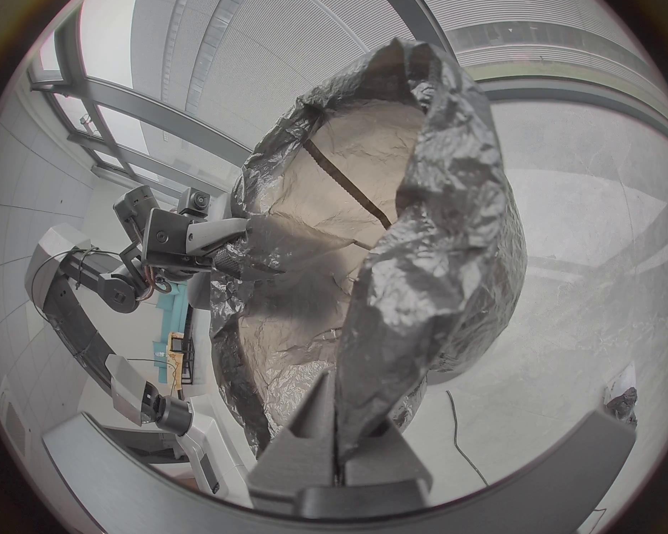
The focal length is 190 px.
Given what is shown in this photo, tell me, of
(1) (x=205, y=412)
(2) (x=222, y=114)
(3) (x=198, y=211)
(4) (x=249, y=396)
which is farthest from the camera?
(2) (x=222, y=114)

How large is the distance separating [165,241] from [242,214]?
7.8 cm

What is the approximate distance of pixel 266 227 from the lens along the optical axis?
142 millimetres

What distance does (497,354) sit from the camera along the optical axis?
11.87 inches

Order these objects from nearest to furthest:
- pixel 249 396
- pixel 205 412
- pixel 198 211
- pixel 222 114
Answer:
pixel 249 396
pixel 198 211
pixel 205 412
pixel 222 114

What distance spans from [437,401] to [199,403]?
0.572m

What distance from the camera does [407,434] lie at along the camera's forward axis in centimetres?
36.9

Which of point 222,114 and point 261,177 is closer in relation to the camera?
point 261,177

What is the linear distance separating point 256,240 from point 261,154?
0.070m

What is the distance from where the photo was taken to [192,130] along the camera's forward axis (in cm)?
98.8

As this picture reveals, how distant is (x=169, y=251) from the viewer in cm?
13.2

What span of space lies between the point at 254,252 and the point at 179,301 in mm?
3866

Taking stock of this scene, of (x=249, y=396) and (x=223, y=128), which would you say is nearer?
(x=249, y=396)

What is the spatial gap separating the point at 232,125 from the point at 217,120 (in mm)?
133

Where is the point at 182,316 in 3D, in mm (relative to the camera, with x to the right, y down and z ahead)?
(-2818, 921, 2799)

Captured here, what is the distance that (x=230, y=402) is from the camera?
0.391ft

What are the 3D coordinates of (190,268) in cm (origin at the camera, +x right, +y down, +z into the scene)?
(-14.6, 0.2, 16.1)

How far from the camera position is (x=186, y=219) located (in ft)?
0.479

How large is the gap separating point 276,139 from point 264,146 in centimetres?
1.1

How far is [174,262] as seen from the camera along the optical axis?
0.473 ft

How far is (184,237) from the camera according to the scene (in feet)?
0.470

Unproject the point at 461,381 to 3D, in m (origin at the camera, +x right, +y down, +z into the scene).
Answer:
(0.294, 0.265, 0.335)
